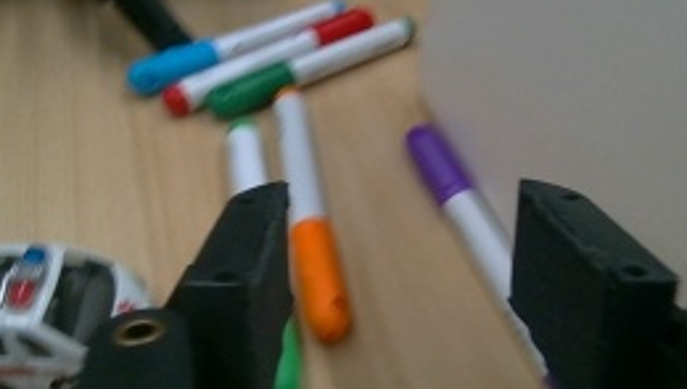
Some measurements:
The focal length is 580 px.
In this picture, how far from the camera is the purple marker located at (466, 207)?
23.7 centimeters

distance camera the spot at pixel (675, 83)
13.4 centimeters

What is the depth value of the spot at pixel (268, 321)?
8.2 centimeters

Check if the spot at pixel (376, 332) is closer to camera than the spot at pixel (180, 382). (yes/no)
No

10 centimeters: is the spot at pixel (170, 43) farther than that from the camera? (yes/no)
Yes

